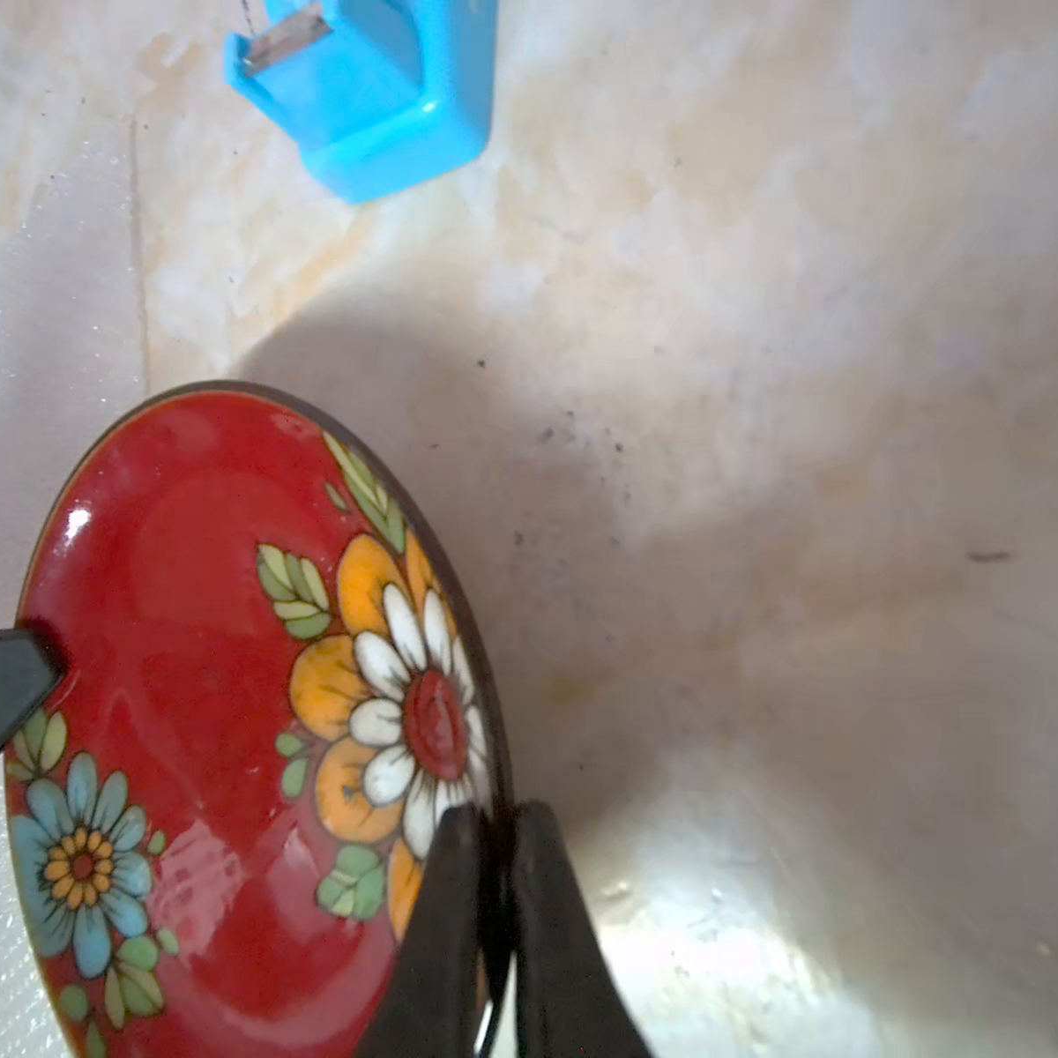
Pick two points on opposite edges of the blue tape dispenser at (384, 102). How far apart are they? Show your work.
Physical size ≈ 5.4 cm
Edge pixels: (252, 102), (491, 102)
Size in the image = 491 − 252 = 239 px
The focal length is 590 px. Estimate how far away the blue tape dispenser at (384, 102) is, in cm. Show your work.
Distance from the camera = focal length × physical size / size in the image = 590 × 5.4 / 239 = 13.3 cm
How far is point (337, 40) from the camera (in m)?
0.120
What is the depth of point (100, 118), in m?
0.260
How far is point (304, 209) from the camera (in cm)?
18.0
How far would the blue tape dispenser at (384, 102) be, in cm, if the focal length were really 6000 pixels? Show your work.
Distance from the camera = focal length × physical size / size in the image = 6000 × 5.4 / 239 = 135.6 cm
